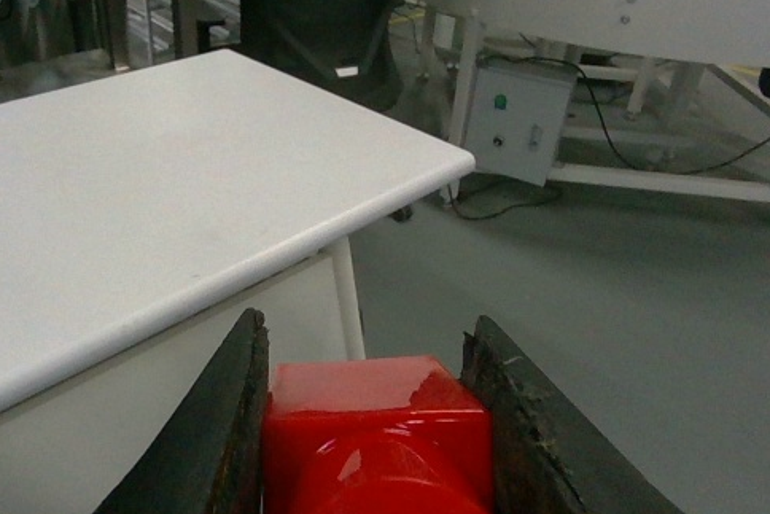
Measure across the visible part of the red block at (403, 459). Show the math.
Physical span ≈ 3.0 cm
Edges: (263, 459), (492, 459)
Span in pixels = 492 - 263 = 229 px
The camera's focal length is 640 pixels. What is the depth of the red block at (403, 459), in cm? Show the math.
Distance = focal length · physical span / span in pixels = 640 · 3.0 / 229 = 8.4 cm
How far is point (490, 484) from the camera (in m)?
0.085
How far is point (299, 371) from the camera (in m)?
0.098
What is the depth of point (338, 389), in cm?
9.0
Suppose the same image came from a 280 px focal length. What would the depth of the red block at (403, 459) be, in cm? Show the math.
Distance = focal length · physical span / span in pixels = 280 · 3.0 / 229 = 3.7 cm
